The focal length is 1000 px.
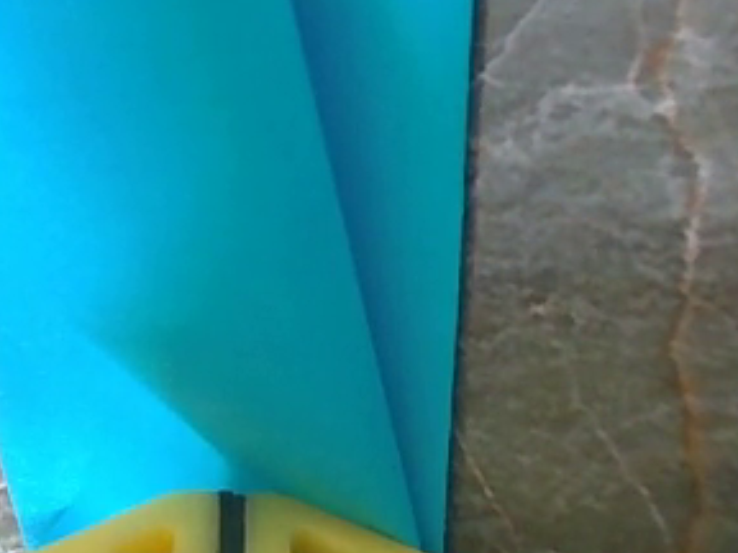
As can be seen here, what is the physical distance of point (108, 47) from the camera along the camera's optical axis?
6.8 centimetres

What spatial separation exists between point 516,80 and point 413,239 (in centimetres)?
1.4

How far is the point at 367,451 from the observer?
0.270ft

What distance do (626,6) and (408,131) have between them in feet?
0.058

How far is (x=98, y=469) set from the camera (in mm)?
102

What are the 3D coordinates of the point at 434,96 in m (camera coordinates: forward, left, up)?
(0.072, -0.005, 0.013)

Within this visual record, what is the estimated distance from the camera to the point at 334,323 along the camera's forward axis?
0.079 m

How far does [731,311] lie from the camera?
0.066 metres

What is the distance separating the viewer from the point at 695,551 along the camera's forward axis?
7.3cm

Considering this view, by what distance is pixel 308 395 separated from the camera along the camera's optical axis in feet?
0.265

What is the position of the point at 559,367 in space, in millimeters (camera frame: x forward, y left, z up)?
(74, -13, -6)

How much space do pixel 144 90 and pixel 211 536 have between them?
3.6cm

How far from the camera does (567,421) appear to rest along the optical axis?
75 millimetres

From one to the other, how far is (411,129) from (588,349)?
0.020 metres

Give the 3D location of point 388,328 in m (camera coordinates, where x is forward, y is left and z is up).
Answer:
(0.079, -0.001, -0.004)

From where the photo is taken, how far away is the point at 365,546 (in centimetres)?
8.2

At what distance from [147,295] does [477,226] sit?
0.027 metres

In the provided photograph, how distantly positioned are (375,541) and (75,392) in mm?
36
